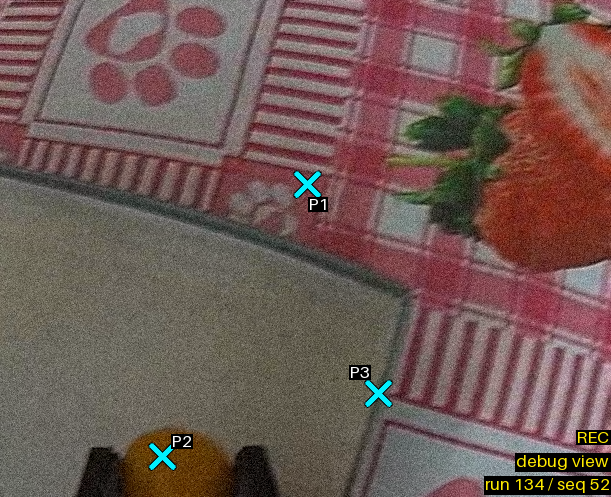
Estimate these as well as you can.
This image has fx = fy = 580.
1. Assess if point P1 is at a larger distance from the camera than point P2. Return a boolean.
true
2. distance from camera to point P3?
Point P3 sits about 11.6 centimetres away.
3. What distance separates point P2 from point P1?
The distance is about 8.3 centimetres.
